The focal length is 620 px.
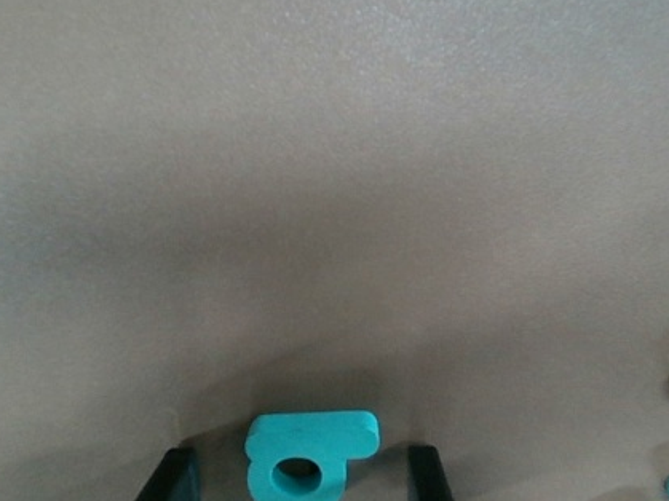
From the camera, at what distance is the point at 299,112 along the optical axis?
5.30 inches

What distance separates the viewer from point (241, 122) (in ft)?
0.44

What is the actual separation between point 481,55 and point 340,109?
0.106 feet

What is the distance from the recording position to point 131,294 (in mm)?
144

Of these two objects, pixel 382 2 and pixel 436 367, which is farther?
pixel 436 367

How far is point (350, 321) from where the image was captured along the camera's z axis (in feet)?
0.48

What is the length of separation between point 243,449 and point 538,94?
0.357ft

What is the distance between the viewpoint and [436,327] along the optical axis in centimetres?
14.7

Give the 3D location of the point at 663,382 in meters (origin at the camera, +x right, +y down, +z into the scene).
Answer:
(0.081, 0.033, 0.152)

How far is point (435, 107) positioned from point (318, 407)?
76 mm

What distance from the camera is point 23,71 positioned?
13.2 centimetres

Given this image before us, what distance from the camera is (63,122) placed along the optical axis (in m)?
0.13

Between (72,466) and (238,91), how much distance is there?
0.331 feet

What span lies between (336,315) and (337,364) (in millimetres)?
13

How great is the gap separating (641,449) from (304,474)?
86mm

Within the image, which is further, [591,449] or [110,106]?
[591,449]

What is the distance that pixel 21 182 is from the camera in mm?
137

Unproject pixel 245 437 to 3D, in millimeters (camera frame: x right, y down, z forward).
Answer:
(-22, 46, 153)

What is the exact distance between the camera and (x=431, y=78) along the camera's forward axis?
133mm

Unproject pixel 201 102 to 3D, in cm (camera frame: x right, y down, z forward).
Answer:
(-2.9, -3.2, 13.4)
